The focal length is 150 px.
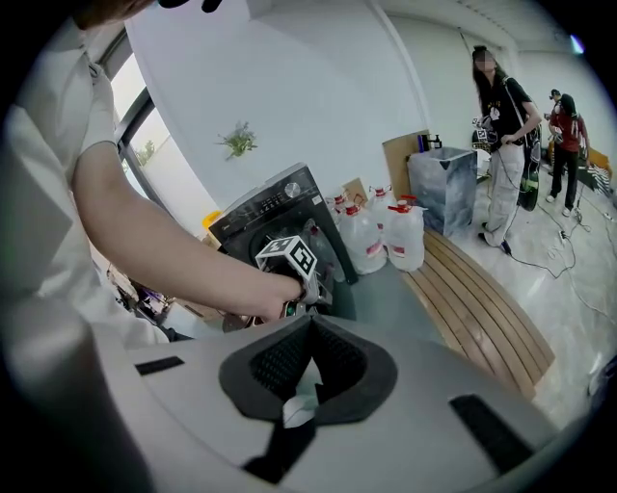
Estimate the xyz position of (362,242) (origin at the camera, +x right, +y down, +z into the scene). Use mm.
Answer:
(302, -21, 844)

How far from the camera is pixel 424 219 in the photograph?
52.69 inches

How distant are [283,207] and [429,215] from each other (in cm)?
144.2

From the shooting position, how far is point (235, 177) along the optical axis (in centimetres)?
114.9

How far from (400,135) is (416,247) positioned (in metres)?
1.124

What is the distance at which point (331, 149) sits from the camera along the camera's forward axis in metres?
1.127

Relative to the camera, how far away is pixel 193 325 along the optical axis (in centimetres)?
144.7

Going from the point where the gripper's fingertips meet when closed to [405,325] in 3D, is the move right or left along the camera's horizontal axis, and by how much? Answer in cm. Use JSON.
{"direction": "right", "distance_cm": 50.1}

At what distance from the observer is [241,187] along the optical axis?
120.3 cm

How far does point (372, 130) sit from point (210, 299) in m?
1.573

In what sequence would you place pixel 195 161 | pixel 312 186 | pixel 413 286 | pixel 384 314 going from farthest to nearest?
1. pixel 195 161
2. pixel 413 286
3. pixel 384 314
4. pixel 312 186

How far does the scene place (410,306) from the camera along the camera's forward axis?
0.704 m

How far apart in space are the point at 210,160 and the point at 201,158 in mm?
101

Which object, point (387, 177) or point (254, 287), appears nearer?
point (254, 287)

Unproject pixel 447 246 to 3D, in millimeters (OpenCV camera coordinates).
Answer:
(1173, 3, 997)

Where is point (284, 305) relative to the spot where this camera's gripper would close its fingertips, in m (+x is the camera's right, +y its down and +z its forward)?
(-0.036, 0.042, 0.111)

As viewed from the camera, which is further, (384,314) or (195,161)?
(195,161)

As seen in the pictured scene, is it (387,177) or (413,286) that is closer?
(413,286)

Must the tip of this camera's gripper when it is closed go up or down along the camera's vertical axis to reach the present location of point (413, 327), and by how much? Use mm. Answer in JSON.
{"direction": "down", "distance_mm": 376}

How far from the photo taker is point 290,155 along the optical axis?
3.674 feet

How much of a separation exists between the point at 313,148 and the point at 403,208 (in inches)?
34.39

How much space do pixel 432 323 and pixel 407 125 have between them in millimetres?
1664

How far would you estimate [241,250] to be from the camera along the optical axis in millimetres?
737

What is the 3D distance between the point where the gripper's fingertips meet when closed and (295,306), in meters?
0.128

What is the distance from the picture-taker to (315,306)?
0.937 ft

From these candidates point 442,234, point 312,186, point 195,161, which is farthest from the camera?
point 442,234

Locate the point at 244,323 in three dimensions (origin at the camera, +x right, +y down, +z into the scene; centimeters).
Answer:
(-59.5, 68.2, 113.1)
